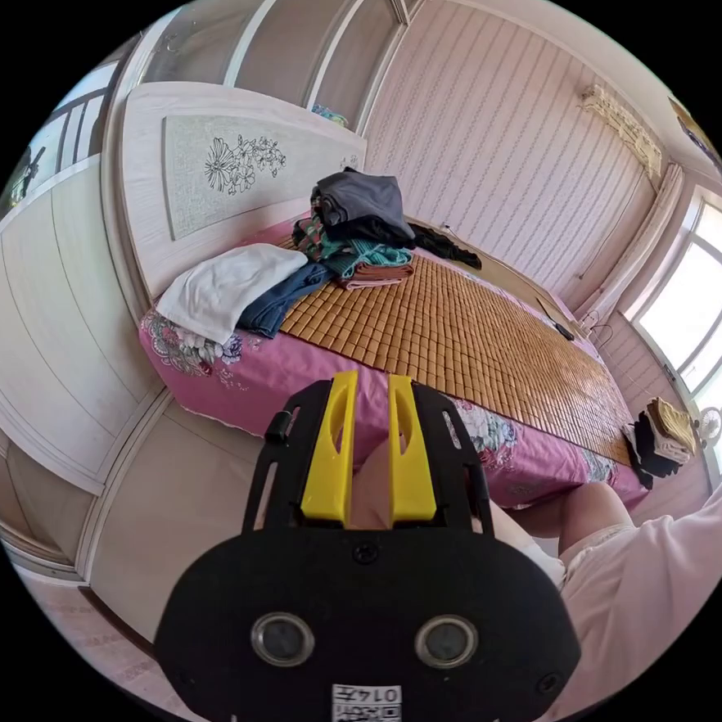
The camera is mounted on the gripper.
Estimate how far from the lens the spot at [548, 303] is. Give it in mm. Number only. 1643
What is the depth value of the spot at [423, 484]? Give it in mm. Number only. 65
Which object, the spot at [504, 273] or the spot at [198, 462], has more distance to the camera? spot at [504, 273]
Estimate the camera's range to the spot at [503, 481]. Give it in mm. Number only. 563
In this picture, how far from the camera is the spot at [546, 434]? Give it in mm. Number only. 560
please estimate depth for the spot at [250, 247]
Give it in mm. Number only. 714
